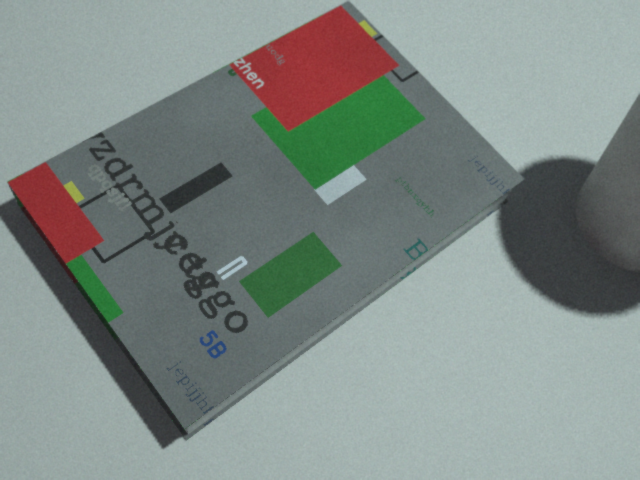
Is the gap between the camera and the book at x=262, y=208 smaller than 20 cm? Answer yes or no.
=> No.
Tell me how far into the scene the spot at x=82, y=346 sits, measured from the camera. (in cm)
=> 32.2 cm.
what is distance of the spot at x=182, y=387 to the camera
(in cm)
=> 29.7 cm.
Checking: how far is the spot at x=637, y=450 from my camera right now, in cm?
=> 33.5 cm.
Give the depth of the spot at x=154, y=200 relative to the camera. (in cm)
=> 33.2 cm.
